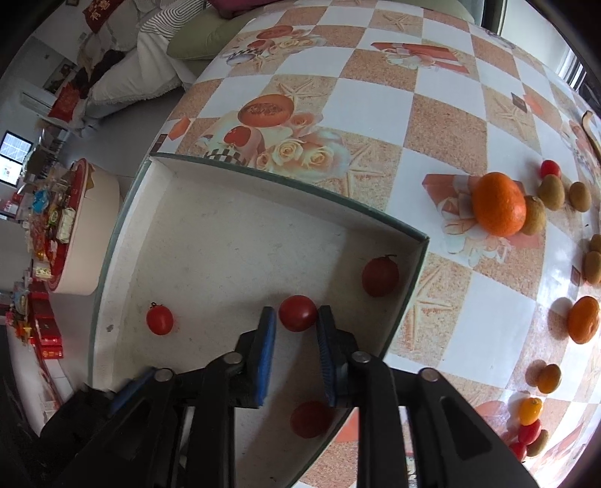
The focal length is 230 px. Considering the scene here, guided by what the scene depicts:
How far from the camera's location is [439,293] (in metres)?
0.11

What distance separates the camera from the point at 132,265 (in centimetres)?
17.5

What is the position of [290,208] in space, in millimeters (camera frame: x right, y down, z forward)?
(-3, -30, 143)

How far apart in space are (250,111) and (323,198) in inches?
5.03

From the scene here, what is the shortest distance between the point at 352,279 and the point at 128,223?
7.10 inches

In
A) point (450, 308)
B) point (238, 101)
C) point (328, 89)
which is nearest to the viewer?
point (450, 308)

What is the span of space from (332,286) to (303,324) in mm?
28

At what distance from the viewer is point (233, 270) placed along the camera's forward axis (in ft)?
0.48

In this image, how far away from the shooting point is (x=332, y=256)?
0.431 ft

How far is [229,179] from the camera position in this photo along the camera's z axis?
0.14m

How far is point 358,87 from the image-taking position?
147mm

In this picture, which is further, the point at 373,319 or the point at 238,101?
the point at 238,101

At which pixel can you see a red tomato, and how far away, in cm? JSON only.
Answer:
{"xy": [297, 312], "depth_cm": 11.4}

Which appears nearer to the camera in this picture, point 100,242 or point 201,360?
point 201,360

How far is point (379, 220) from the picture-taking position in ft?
0.33

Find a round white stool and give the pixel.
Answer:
[80,229]

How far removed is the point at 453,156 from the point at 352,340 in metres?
0.14

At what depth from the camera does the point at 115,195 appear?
92.0 cm

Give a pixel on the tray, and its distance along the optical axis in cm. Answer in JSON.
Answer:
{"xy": [262, 176], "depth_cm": 12.0}

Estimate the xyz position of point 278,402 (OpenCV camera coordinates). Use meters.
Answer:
(-0.010, 0.092, 0.124)
